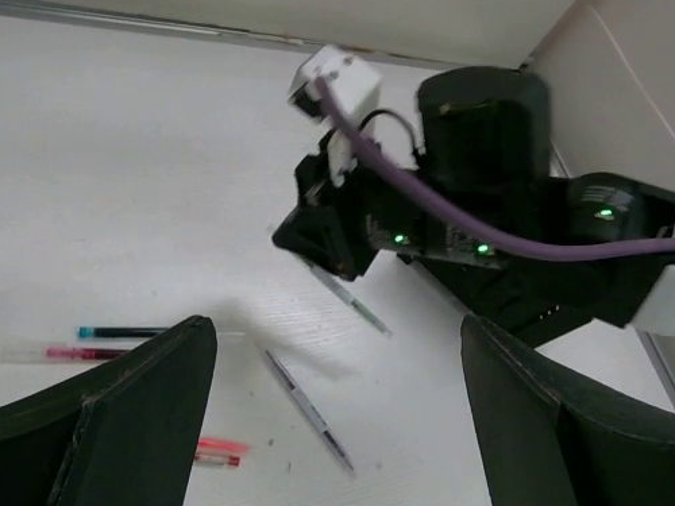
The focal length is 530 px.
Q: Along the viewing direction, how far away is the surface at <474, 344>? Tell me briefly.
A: 5.1 inches from the camera.
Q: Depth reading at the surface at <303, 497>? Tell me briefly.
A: 17.9 inches from the camera.
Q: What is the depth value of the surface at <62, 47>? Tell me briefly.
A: Somewhere near 22.7 inches.
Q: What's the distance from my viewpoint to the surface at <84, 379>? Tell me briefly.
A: Somewhere near 3.9 inches.
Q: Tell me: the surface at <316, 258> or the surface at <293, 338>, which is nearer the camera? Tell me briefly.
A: The nearer one is the surface at <316, 258>.
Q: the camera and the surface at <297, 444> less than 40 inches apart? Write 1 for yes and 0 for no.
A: 1
